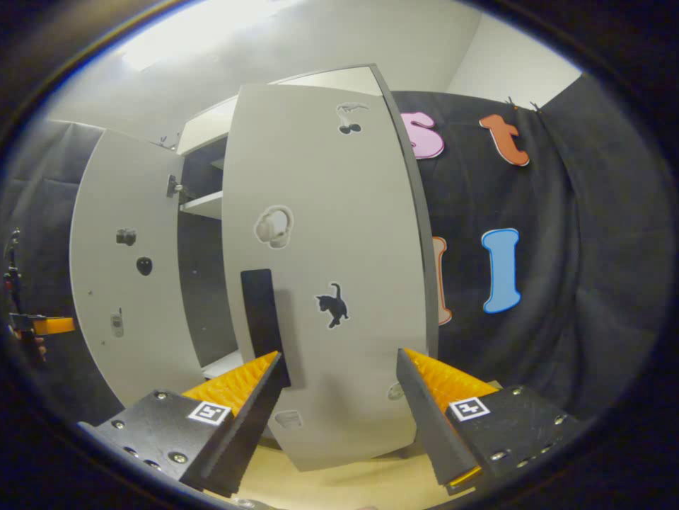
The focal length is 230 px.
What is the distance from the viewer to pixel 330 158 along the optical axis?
284mm

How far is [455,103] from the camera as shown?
0.646m

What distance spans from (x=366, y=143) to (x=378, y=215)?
0.424 feet

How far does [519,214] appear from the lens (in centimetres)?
62.4

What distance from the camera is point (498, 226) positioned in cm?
64.3

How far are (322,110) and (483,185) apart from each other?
639 millimetres

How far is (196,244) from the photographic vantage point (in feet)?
1.617

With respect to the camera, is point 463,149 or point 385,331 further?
point 463,149

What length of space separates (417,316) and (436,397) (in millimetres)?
237

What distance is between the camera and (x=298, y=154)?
0.272m

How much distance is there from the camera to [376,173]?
30.1 centimetres

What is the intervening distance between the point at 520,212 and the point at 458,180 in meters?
0.283

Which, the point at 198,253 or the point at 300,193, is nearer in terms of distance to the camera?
the point at 300,193

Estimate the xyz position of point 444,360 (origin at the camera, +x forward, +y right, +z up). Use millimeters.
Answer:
(692, 392, -442)

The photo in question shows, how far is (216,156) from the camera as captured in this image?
48.6 centimetres

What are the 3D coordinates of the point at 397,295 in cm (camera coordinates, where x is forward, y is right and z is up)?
(30.1, 8.1, -6.3)

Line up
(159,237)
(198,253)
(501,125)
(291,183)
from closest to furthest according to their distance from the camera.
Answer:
1. (291,183)
2. (159,237)
3. (198,253)
4. (501,125)

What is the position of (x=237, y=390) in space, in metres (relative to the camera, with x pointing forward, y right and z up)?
(0.087, -0.052, -0.078)

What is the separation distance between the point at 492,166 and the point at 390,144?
60.1 cm

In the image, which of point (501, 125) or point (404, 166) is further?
point (501, 125)

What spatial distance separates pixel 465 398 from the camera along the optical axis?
73mm

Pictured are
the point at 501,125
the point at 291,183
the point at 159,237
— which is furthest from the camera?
the point at 501,125

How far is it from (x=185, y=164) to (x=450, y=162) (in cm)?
81.0
